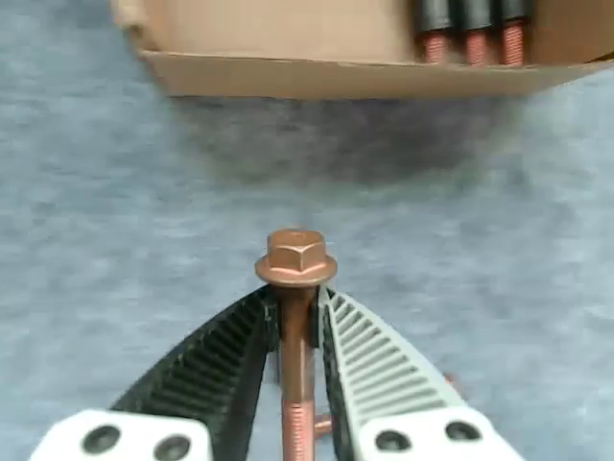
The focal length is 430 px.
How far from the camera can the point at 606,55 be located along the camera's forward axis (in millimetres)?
161

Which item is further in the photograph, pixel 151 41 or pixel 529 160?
pixel 529 160

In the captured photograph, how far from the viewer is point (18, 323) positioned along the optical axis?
0.603 ft

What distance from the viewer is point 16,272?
18.3 centimetres

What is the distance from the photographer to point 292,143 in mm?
199

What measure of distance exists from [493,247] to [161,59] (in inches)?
6.74

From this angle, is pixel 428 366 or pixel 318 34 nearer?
pixel 428 366

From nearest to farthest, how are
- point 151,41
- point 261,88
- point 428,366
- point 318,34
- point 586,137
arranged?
point 428,366 → point 151,41 → point 261,88 → point 318,34 → point 586,137

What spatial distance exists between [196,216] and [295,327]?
9.1cm

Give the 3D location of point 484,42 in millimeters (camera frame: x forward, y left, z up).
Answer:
(201, -82, 87)

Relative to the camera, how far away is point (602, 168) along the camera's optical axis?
22.3 centimetres

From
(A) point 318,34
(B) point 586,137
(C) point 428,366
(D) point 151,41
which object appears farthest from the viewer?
(B) point 586,137

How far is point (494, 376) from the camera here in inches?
8.57

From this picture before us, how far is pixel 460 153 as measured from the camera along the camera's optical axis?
0.212 metres

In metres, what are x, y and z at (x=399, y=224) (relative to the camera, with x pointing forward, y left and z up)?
(0.208, -0.045, 0.003)

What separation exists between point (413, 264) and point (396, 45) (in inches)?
4.08

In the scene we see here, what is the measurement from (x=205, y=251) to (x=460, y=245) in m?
0.123

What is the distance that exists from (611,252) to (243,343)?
0.212m

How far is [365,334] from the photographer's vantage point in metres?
0.103

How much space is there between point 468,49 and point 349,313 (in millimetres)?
155

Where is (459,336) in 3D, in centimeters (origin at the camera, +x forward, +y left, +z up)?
(21.4, -7.5, -5.2)

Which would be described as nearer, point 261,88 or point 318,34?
point 261,88

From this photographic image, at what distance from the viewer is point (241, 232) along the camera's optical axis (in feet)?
0.645
